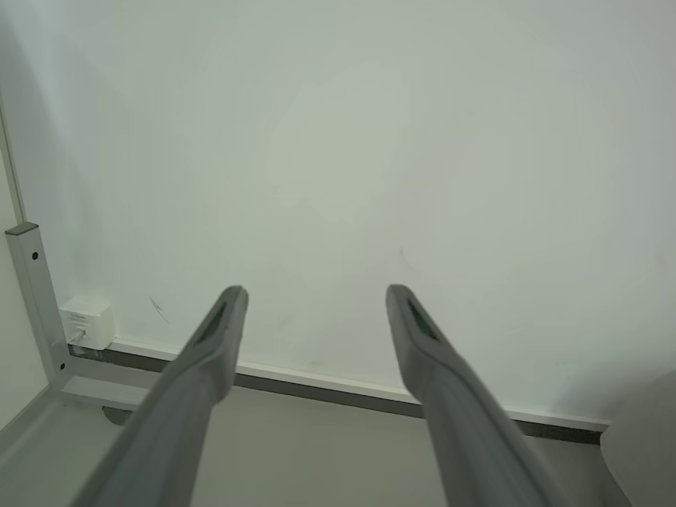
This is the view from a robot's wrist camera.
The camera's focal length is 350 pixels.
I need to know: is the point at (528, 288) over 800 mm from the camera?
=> No.
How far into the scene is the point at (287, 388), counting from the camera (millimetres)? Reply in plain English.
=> About 733 mm from the camera.
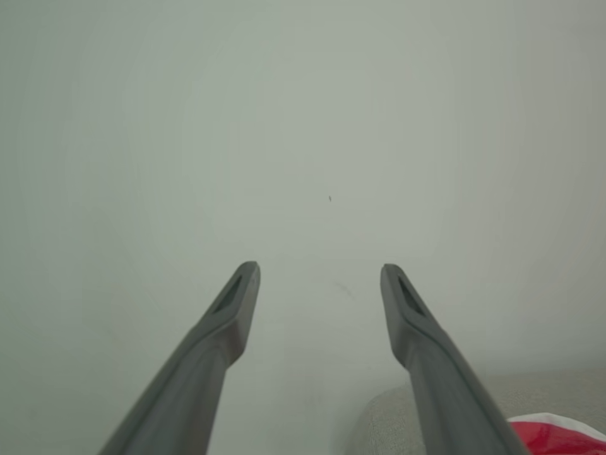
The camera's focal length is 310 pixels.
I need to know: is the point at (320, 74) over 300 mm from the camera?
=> Yes.
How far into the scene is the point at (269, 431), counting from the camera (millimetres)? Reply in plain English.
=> About 575 mm from the camera.
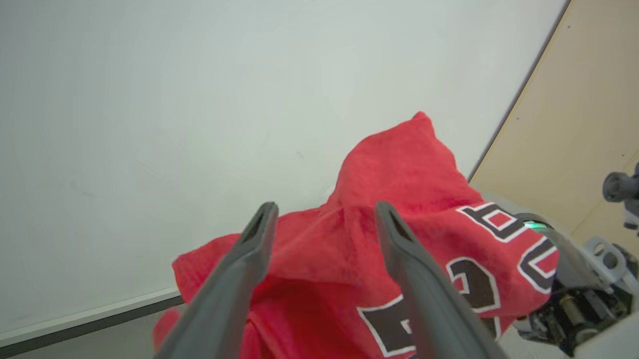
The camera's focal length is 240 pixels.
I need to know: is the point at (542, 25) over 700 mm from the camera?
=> Yes.
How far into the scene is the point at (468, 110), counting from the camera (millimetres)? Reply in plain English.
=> About 1102 mm from the camera.
